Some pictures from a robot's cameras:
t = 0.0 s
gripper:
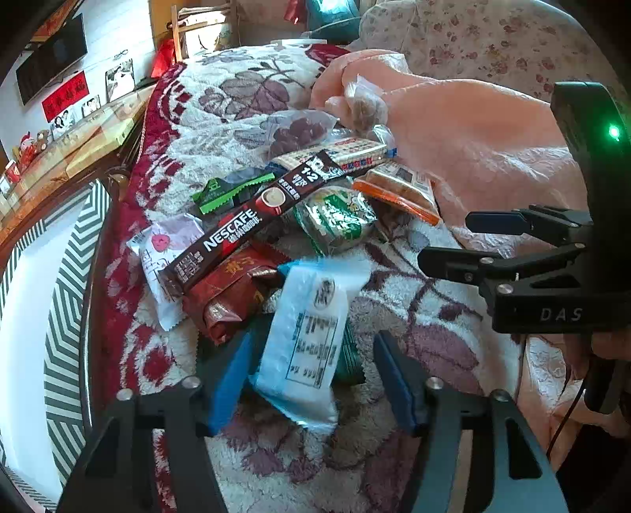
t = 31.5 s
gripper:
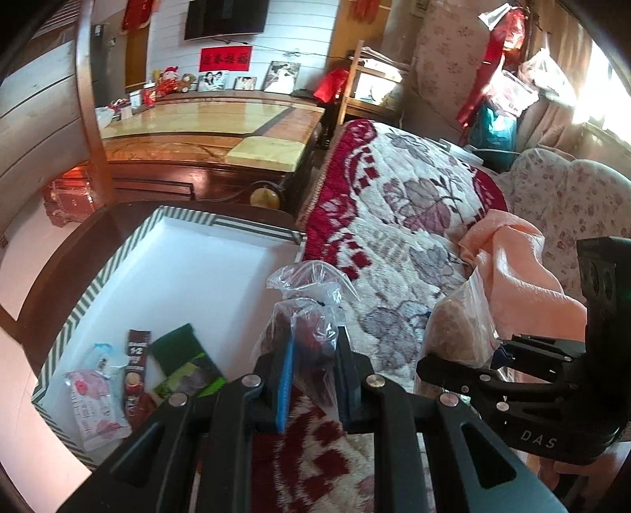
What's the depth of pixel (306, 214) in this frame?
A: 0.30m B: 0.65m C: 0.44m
C

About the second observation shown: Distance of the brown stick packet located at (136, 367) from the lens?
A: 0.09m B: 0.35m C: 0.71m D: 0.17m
D

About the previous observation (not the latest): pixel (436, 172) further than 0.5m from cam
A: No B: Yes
A

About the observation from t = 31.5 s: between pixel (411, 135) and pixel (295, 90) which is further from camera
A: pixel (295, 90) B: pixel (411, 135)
A

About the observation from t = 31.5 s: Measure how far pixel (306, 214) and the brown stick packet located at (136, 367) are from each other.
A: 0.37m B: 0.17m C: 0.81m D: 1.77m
A

